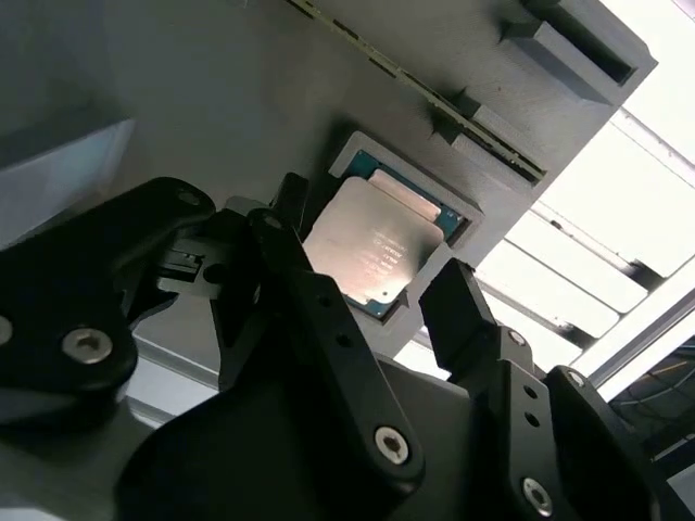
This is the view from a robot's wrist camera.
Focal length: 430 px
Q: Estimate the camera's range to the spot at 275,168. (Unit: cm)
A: Maybe 16.0 centimeters.
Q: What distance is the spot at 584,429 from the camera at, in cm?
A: That's 9.4 centimeters.
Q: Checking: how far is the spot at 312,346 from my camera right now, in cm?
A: The depth is 7.7 centimeters.
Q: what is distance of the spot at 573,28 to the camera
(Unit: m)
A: 0.119 meters from the camera.
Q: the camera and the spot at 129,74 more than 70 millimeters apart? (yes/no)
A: yes
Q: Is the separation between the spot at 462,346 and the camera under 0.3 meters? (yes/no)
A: yes
